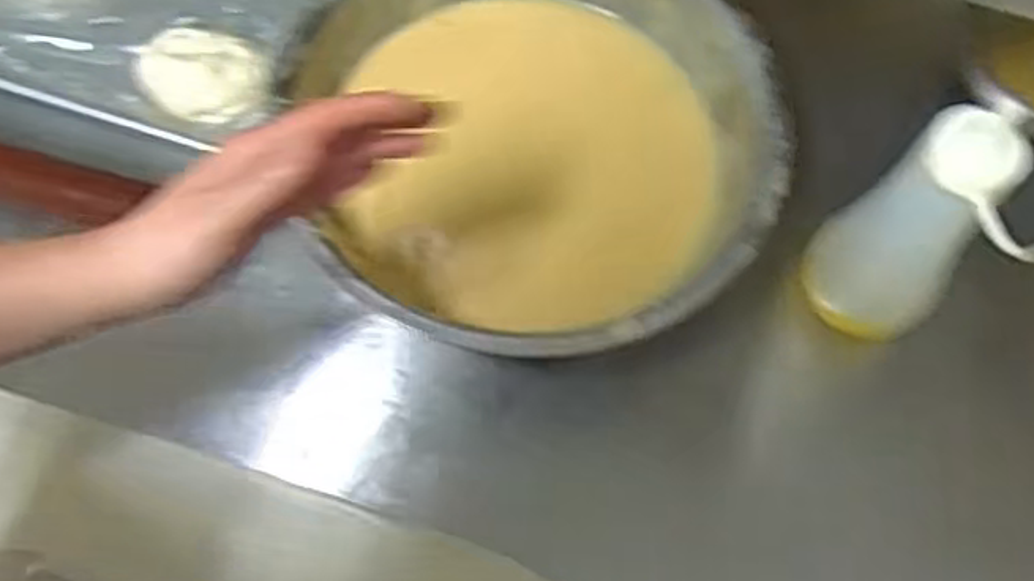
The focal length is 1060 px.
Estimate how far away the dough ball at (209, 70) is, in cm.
76.7
